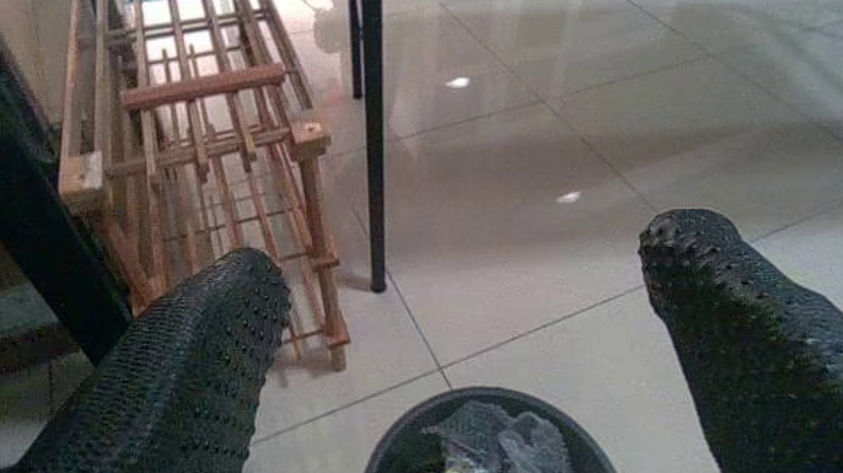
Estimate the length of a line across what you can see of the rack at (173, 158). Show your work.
Actual size ≈ 23.7 cm
Endpoints: (60, 169), (328, 144)
Apparent size = √((328 - 60)² + (169 - 144)²) = 269 px
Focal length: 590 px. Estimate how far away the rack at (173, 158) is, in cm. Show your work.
Distance from the camera = focal length · actual size / apparent size = 590 · 23.7 / 269 = 52.0 cm
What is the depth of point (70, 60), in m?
0.628
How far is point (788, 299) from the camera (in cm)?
7.3
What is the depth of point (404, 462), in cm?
63.5
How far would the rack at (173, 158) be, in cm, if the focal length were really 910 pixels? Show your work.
Distance from the camera = focal length · actual size / apparent size = 910 · 23.7 / 269 = 80.2 cm
